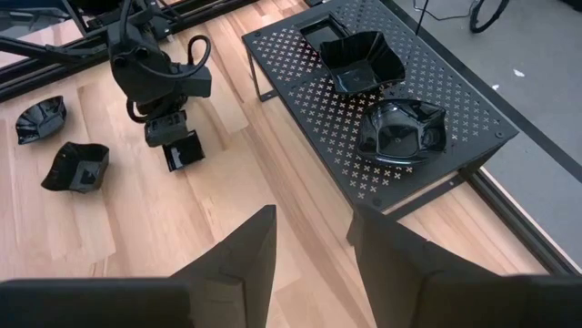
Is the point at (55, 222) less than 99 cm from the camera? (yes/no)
Yes
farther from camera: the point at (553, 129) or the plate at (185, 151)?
The point at (553, 129)
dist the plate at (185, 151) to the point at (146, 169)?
Approximately 8 cm
